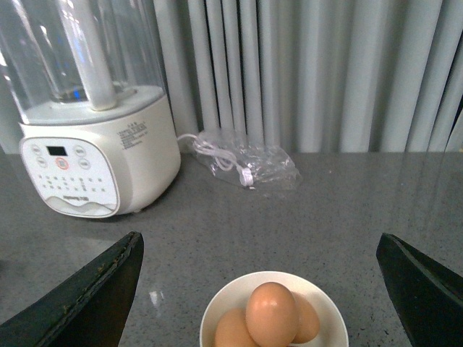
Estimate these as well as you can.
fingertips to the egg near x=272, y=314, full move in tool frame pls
2.1cm right; 12.3cm down; 5.6cm forward
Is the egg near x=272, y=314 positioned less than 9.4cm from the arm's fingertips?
nope
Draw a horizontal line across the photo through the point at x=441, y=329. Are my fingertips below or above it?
above
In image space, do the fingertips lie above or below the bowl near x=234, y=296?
above
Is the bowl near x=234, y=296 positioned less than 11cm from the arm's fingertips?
nope
